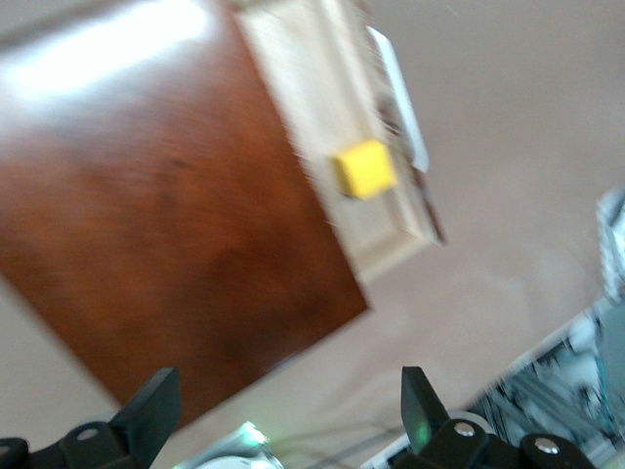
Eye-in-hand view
Query: What's the camera depth reading for the spot at x=121, y=215 in mm? Roughly is fine.
Result: The camera is 302 mm from the spot at x=121, y=215.
Query: How far from the camera would you say the spot at x=551, y=261 is in mm? Roughly is fine.
Result: I'd estimate 798 mm.
Query: Please compute the straight-line distance between the spot at x=151, y=382 and the spot at x=580, y=257. Measure in mm. Roughly is fine.
Result: About 944 mm, straight-line.
Query: What is the distance between the camera and the spot at x=580, y=257 in mm? Roughly is fine.
Result: The camera is 827 mm from the spot at x=580, y=257.
Query: From where the camera sits, does the spot at x=380, y=18 lie nearer than the spot at x=285, y=120?
Result: No.
Query: What's the depth of the spot at x=151, y=382 in this frame in mm? Roughly is fine.
Result: The camera is 137 mm from the spot at x=151, y=382.
Query: Is the gap between the camera and the spot at x=354, y=72 smaller than 210 mm?
Result: No.
